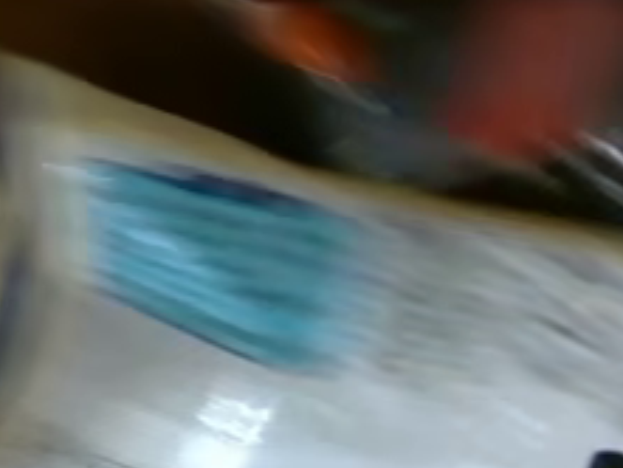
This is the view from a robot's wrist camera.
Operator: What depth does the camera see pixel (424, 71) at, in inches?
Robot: Pixel (424, 71) sits about 8.4 in away.
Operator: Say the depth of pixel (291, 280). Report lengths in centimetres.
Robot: 19.5 cm from the camera.
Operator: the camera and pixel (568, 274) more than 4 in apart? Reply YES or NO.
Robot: YES
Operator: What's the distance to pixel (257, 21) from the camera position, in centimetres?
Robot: About 21.7 cm.
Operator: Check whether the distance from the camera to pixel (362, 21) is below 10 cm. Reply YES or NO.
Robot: NO
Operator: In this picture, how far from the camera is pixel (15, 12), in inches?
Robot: Roughly 8.0 in.
